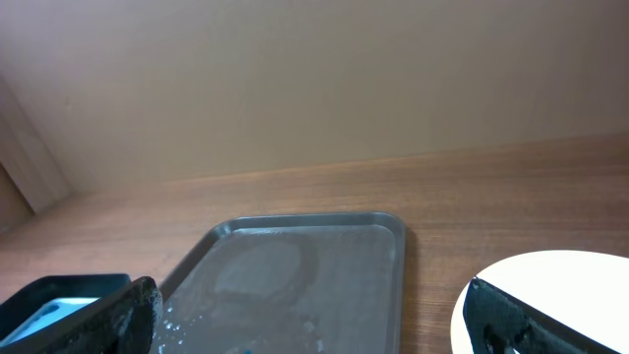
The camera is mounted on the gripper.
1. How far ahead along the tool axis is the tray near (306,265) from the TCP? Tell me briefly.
The tray near (306,265): 23.9 centimetres.
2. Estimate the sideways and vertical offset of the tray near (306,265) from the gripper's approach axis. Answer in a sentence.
The gripper should go 0.8 centimetres left and 19.2 centimetres down.
